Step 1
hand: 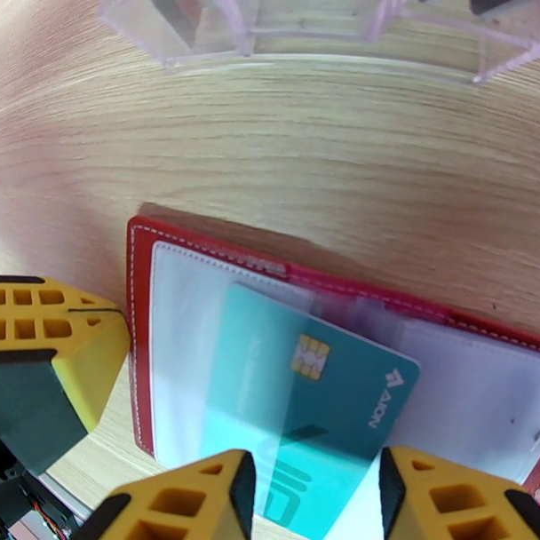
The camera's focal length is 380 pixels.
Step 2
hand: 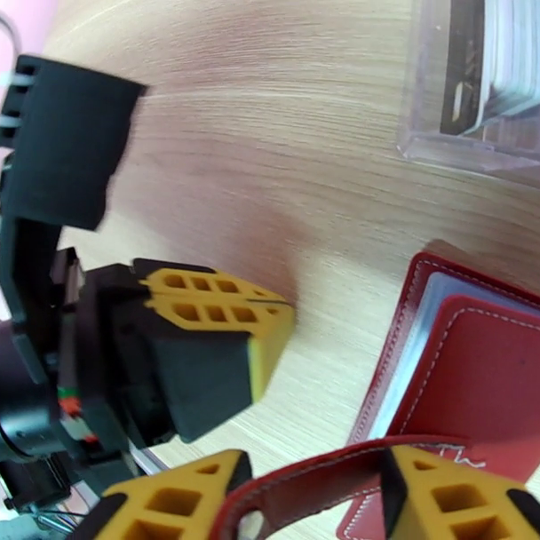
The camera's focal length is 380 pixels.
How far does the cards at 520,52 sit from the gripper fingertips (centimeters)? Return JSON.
{"estimate_cm": 10.9}
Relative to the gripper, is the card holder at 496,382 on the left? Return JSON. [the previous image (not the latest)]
{"estimate": false}
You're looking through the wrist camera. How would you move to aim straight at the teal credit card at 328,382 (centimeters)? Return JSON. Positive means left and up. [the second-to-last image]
{"left_cm": -0.2, "up_cm": 1.8}
